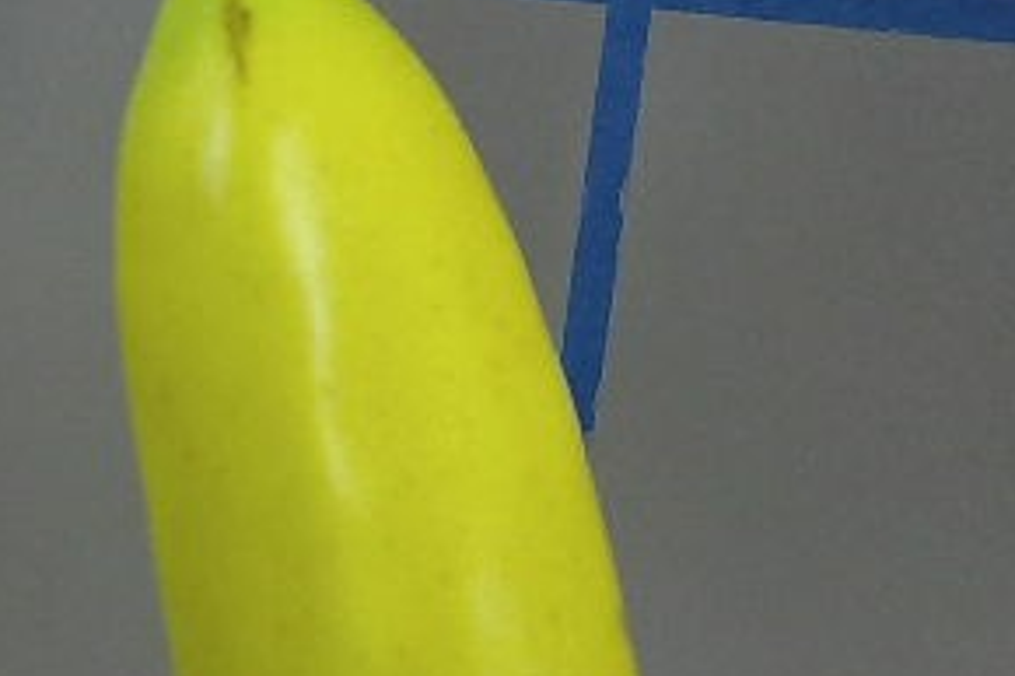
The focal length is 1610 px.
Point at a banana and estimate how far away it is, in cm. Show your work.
Location: (386, 590)
Edges: (151, 523), (583, 452)
Size in the image = √((583 − 151)² + (523 − 452)²) = 438 px
Physical size ≈ 4.0 cm
Depth = focal length × physical size / size in the image = 1610 × 4.0 / 438 = 14.7 cm
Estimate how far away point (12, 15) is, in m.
0.430
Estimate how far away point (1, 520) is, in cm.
43.2
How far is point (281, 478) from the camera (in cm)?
13.6
